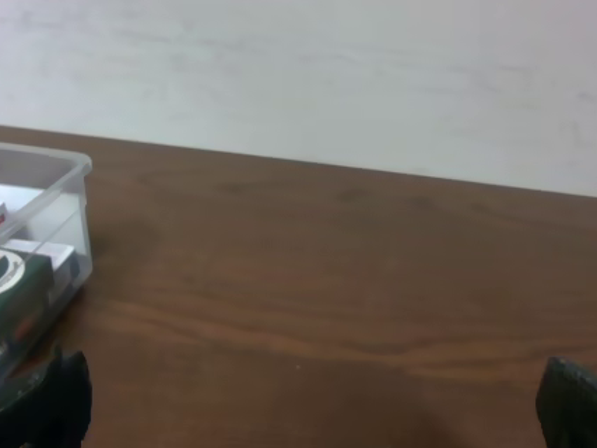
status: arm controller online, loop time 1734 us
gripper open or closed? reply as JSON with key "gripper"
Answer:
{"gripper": "open"}
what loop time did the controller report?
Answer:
1734 us
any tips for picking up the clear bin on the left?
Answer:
Grip it by the rim and keep it level so the contents don't spill.
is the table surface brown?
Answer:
Yes, it's a brown surface with a wood-like look.
distance from camera to the point at [158, 349]? Tell me briefly.
Answer:
Somewhere near 32.2 cm.
How far apart are the point at [9, 20] and the container at [66, 185] in real space, point to point? Tell me briefly.
Answer:
approx 38.8 cm
